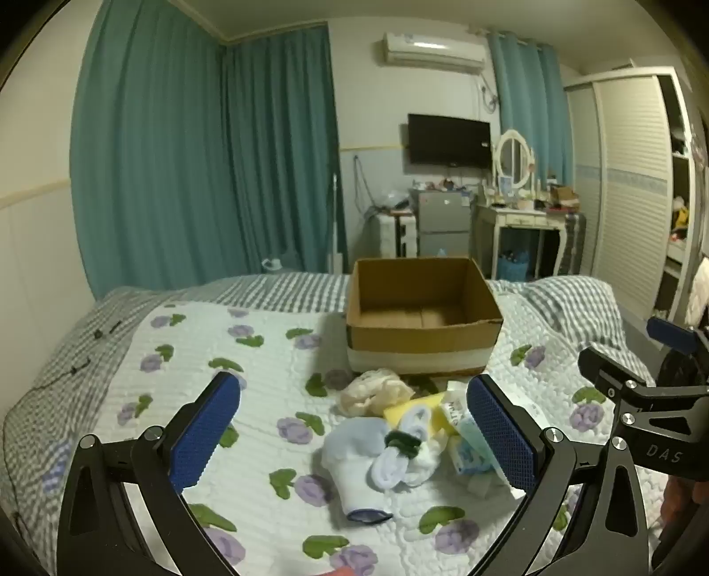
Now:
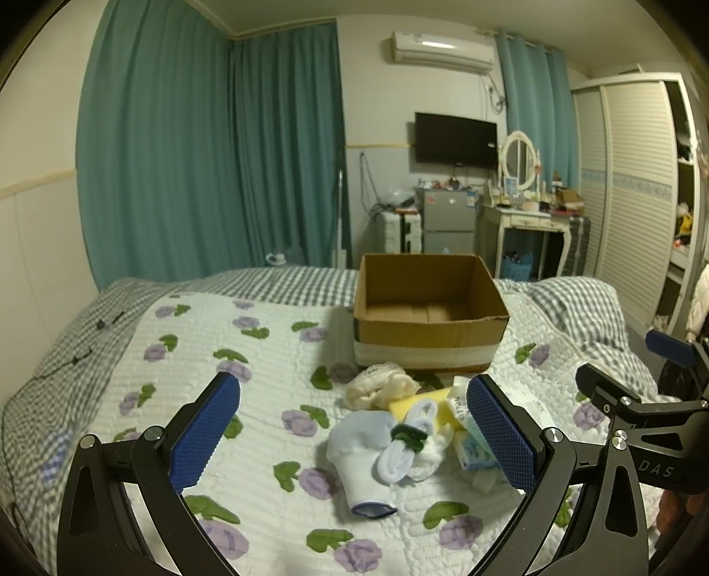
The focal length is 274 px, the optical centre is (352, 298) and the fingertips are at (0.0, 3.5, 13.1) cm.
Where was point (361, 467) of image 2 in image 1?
[356, 473]
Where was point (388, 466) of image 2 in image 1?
[382, 473]
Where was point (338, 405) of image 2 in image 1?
[333, 411]
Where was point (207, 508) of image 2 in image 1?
[204, 516]
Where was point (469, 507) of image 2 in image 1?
[465, 511]
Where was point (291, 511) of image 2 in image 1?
[287, 517]
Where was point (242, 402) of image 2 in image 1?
[240, 405]
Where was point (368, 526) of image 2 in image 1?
[364, 531]
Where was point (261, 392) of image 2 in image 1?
[256, 400]
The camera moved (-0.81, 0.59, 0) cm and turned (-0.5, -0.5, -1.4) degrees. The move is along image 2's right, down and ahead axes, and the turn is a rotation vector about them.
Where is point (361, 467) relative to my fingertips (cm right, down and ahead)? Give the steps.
In image 1: (356, 473)
Lens distortion: too large to triangulate
Depth by eye ≈ 23.2 cm
Right of the camera ≈ 1.0 cm
Down from the camera ≈ 16.6 cm
From the fingertips = (right, down, depth) - fingertips = (1.0, 16.6, 23.2) - (0.0, 3.5, 13.1) = (1.0, 13.1, 10.1) cm
Would closing now pinch that exact spot? no
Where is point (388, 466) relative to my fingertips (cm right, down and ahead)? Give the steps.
In image 1: (382, 473)
Lens distortion: too large to triangulate
Depth by eye ≈ 22.7 cm
Right of the camera ≈ 3.6 cm
Down from the camera ≈ 16.3 cm
From the fingertips = (right, down, depth) - fingertips = (3.6, 16.3, 22.7) - (0.0, 3.5, 13.1) = (3.6, 12.8, 9.6) cm
Would closing now pinch that exact spot? no
